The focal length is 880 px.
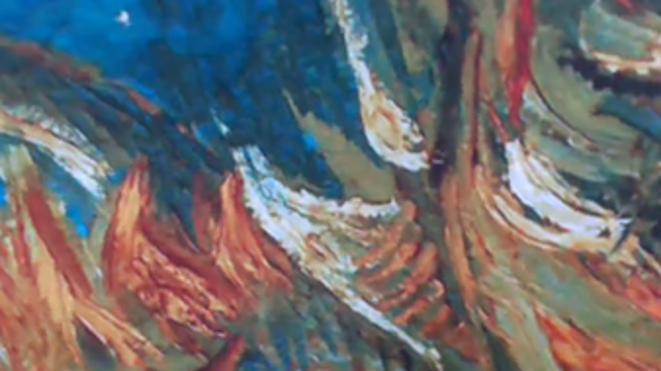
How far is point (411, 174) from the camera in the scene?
10.72 inches

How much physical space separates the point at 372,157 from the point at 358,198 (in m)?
0.01

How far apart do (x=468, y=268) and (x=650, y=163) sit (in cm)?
6.4

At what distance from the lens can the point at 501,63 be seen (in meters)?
0.27

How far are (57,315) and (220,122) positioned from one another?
7.7 centimetres

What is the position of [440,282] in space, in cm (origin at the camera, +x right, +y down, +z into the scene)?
(3.4, 3.0, 27.1)

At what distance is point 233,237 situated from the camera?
10.73 inches

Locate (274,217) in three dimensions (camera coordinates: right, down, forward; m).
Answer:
(-0.017, 0.010, 0.273)

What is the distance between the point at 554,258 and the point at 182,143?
120mm

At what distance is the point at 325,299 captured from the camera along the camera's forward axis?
27.2 cm

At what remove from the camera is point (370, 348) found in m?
0.27

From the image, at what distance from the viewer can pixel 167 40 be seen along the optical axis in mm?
274

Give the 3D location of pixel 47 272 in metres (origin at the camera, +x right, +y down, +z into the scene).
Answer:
(-0.086, 0.027, 0.271)

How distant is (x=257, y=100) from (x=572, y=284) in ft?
0.37

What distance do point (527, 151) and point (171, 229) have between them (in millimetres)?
112

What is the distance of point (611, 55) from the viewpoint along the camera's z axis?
0.889 feet

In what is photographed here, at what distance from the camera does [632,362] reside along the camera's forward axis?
0.883 feet

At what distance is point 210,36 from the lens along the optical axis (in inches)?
10.80
